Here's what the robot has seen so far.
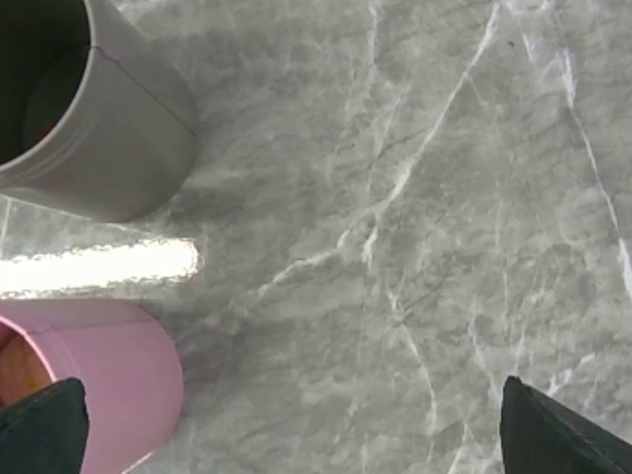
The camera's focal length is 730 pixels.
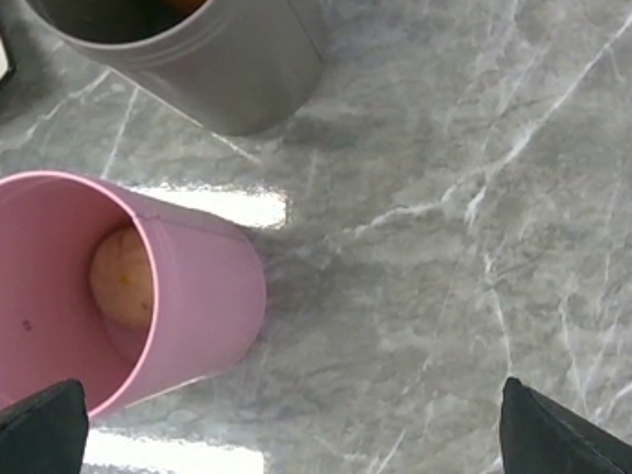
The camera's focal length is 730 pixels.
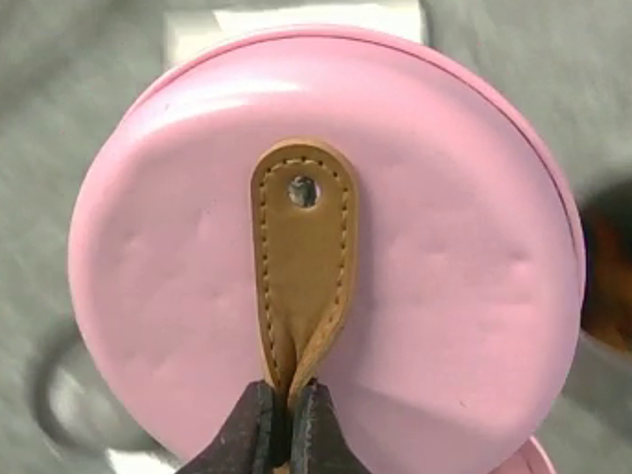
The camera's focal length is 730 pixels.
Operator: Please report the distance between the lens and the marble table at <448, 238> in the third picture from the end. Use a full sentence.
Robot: Relative to the camera, the marble table at <448, 238> in the third picture from the end sits at a depth of 16.2 in.
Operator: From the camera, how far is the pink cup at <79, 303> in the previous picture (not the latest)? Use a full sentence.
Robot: The pink cup at <79, 303> in the previous picture (not the latest) appears at a camera distance of 16.1 in.
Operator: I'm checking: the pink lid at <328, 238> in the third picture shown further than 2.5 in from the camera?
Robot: Yes.
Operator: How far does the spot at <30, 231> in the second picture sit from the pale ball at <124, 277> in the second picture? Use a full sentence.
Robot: Taking depth into account, the pale ball at <124, 277> in the second picture and the spot at <30, 231> in the second picture are 3.1 in apart.
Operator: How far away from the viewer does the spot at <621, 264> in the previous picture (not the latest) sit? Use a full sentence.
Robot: The camera is separated from the spot at <621, 264> in the previous picture (not the latest) by 15.5 in.
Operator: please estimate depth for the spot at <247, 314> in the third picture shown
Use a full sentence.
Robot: In camera coordinates, the spot at <247, 314> in the third picture shown has a depth of 5.7 in.
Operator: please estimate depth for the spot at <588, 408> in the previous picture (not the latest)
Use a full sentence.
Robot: The spot at <588, 408> in the previous picture (not the latest) is at a depth of 15.4 in.
